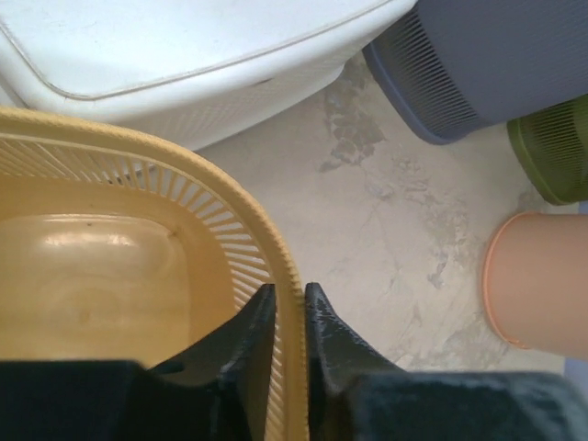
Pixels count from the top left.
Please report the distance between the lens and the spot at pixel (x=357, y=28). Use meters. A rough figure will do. 0.31
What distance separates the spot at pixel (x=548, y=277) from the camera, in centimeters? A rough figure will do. 54
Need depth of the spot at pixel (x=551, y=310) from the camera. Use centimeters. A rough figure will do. 53
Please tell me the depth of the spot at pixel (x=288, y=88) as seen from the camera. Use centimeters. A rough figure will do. 38
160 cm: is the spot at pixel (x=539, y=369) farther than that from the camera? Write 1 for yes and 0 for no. 0
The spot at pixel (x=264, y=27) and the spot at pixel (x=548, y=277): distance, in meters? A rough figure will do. 0.51
